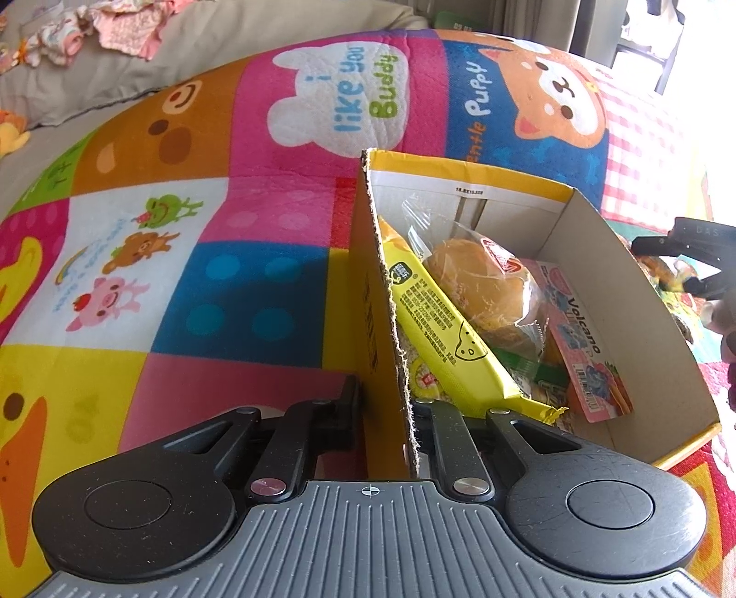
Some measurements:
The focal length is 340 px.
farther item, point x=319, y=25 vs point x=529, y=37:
Point x=319, y=25
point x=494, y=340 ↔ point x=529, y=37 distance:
75 centimetres
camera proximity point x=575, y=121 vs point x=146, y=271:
Point x=146, y=271
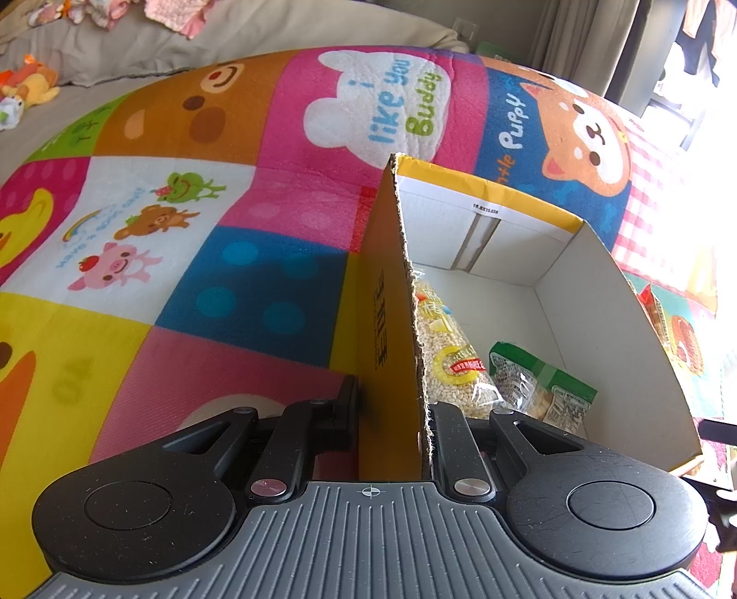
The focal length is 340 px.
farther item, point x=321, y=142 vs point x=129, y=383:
Point x=321, y=142
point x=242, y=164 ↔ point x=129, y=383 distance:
22 centimetres
